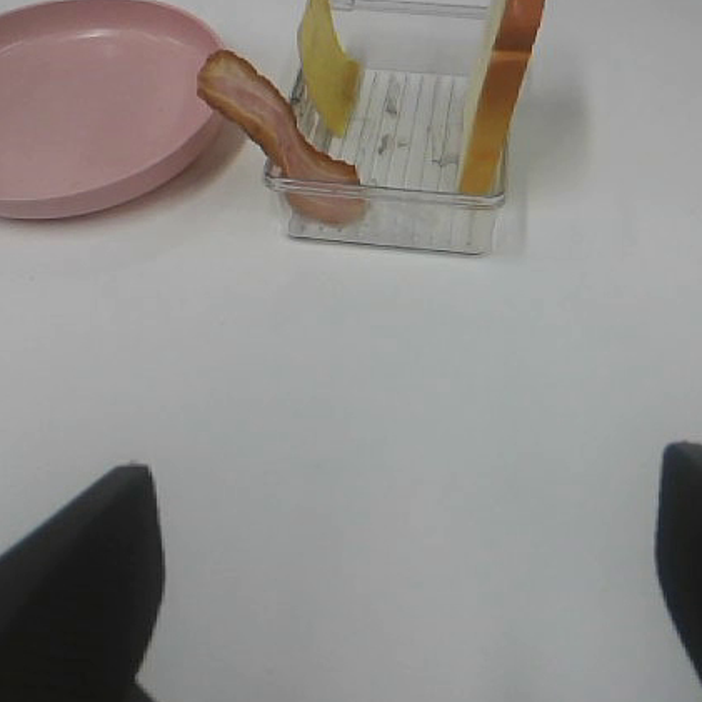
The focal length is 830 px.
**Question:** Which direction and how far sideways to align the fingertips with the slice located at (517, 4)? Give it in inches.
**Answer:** right: 2.7 in

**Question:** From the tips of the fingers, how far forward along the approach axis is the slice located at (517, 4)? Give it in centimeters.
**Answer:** 34.9 cm

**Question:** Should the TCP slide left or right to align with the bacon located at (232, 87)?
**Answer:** left

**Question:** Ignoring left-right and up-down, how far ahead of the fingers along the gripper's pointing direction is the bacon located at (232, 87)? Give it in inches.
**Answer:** 14.1 in

